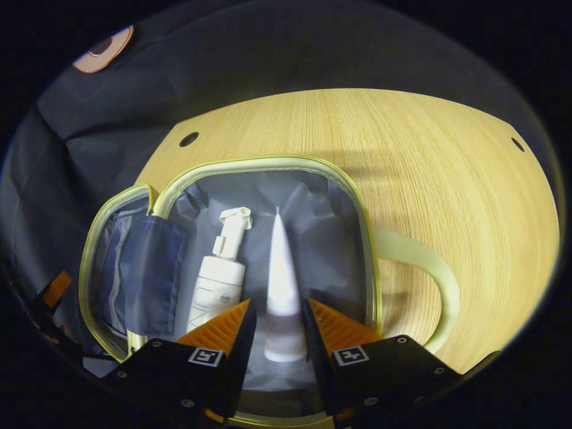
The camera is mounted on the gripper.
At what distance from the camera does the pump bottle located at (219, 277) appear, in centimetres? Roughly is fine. 15 centimetres.
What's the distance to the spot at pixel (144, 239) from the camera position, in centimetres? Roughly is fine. 16 centimetres.
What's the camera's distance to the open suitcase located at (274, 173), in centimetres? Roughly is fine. 17 centimetres.
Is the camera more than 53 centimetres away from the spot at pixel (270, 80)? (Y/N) N.
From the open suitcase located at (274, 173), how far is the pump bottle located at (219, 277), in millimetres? 115 millimetres.
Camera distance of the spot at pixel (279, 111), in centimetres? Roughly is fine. 33 centimetres.
